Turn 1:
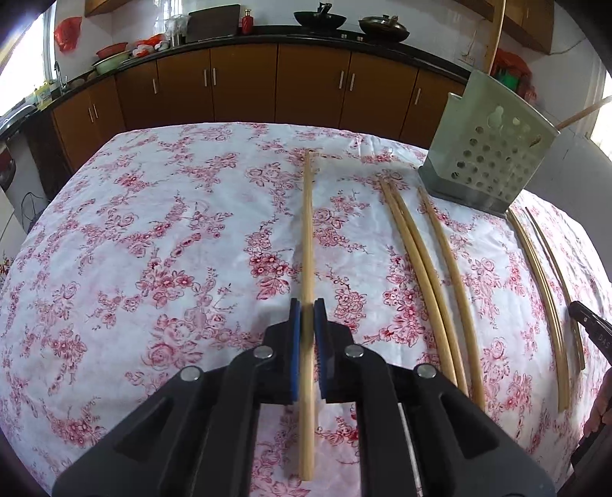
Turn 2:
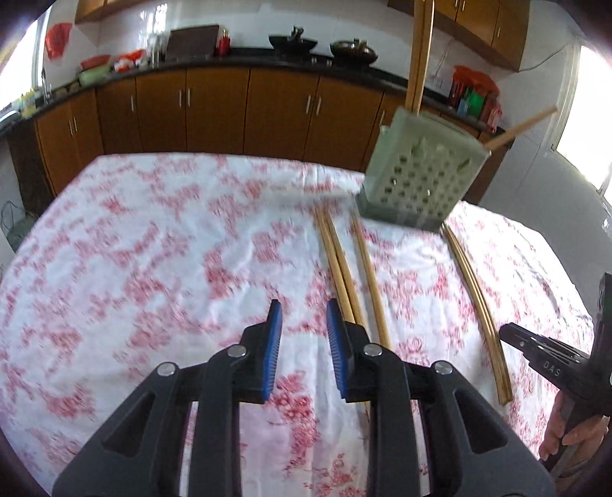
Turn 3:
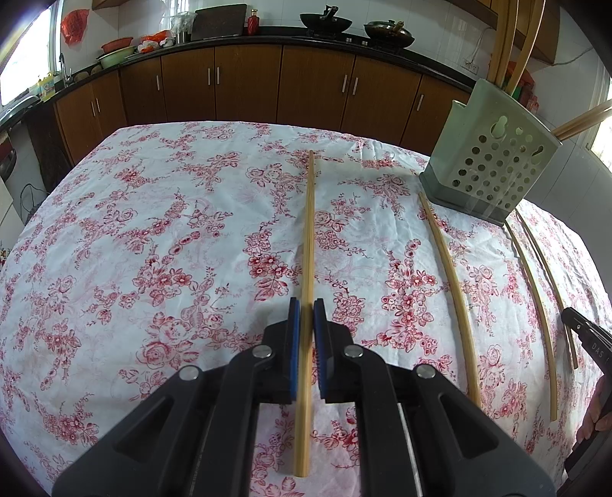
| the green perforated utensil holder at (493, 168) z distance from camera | 6.7 inches. |
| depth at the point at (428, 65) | 35.3 inches. |
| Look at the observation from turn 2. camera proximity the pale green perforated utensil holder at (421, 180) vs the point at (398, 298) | The point at (398, 298). |
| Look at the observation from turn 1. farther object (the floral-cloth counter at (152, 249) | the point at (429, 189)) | The point at (429, 189). |
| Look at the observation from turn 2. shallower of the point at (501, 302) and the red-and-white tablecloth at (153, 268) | The red-and-white tablecloth at (153, 268). |
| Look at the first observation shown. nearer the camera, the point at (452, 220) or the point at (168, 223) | The point at (168, 223). |
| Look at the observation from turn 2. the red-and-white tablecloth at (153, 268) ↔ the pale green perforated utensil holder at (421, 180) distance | 11.5 inches. |
